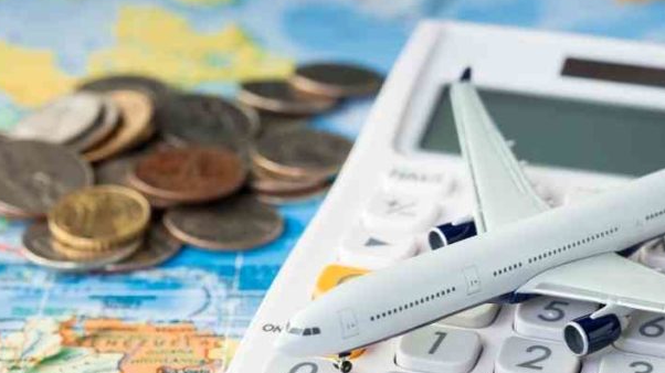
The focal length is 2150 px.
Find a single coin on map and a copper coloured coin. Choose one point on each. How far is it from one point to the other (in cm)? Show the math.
Single coin on map: at (23, 176), depth ≈ 46.1 cm
Copper coloured coin: at (189, 173), depth ≈ 46.3 cm
Gap across the image ≈ 3.6 cm
Depth gap = 46.3 − 46.1 = 0.2 cm
Distance = √(gap across the image² + depth gap²) = √(3.6² + 0.2²) = 3.6 cm
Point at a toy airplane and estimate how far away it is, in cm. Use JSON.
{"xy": [580, 243], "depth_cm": 39.1}
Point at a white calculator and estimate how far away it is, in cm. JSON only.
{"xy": [519, 355], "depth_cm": 37.8}
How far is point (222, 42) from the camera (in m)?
0.534
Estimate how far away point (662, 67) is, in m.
0.466
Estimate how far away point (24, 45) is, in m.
0.529
